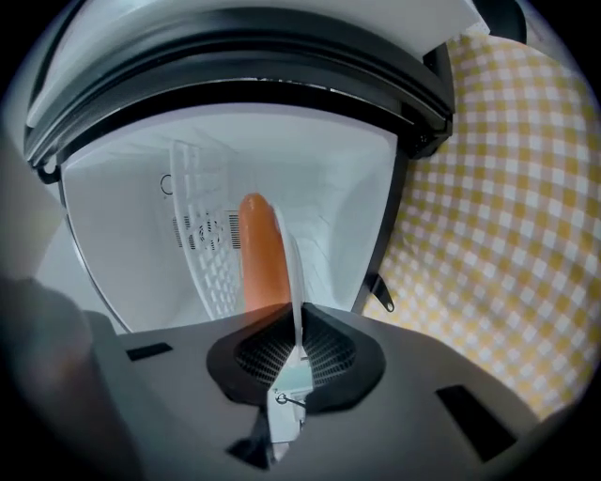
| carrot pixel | (264, 255) |
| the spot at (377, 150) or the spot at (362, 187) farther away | the spot at (362, 187) |
